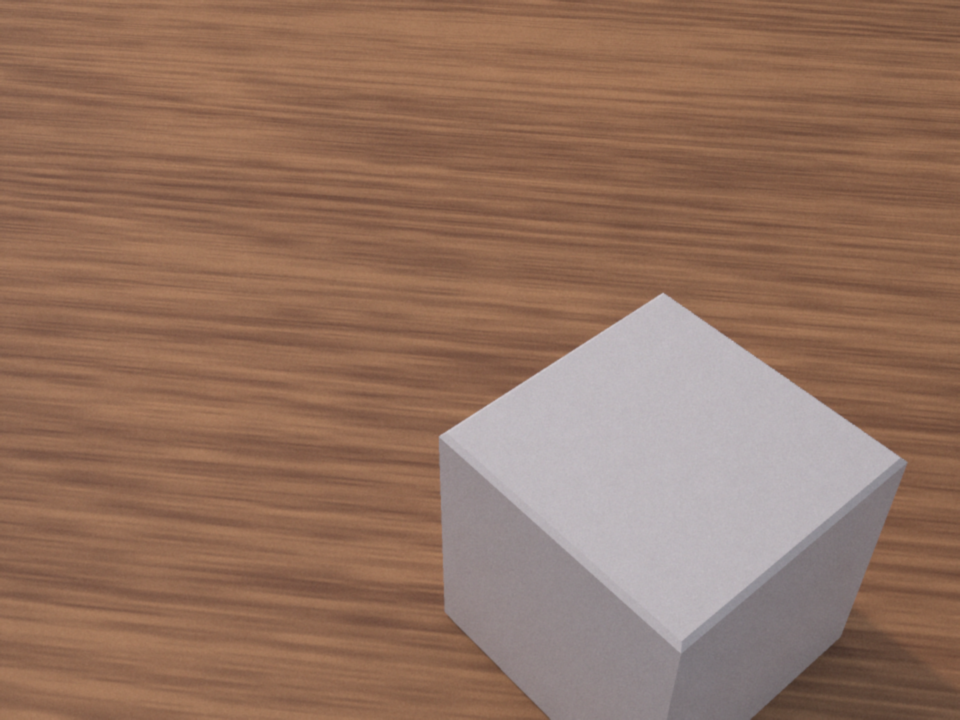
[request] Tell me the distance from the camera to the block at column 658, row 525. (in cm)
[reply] 18.3
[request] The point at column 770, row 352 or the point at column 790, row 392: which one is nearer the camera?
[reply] point at column 790, row 392
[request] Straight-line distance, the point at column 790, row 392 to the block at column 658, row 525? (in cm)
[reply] 3.6
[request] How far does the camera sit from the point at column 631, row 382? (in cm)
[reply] 20.3
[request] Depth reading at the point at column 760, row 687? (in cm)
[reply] 20.9
